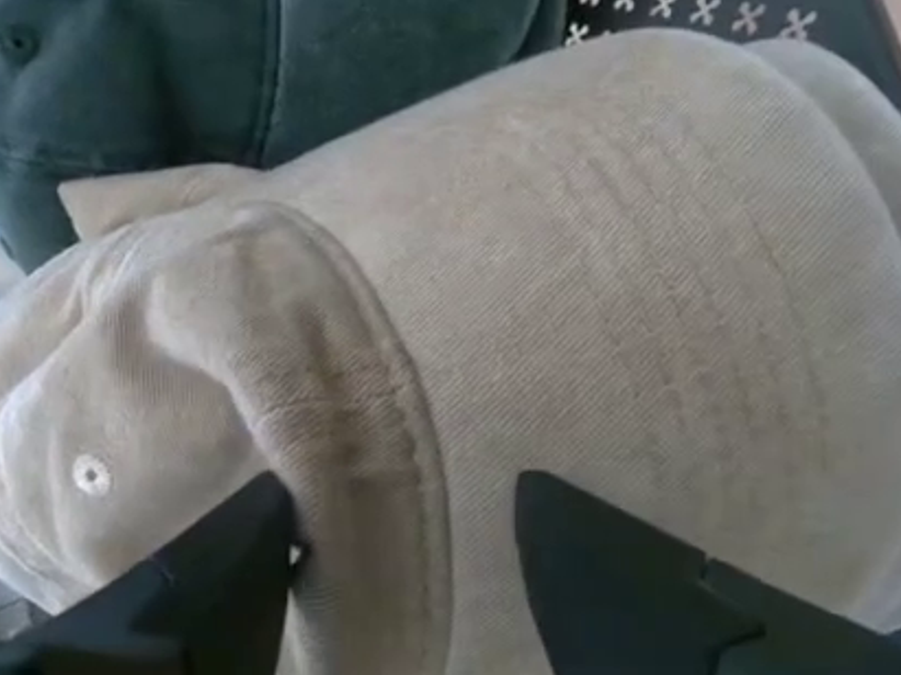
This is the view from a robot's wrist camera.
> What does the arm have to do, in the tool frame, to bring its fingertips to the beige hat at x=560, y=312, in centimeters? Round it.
right: 2, up: 3, forward: 1
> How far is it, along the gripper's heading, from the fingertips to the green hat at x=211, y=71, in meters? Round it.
0.12
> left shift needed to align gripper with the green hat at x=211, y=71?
Yes.
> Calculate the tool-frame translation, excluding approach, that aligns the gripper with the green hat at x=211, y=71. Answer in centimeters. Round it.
left: 5, up: 7
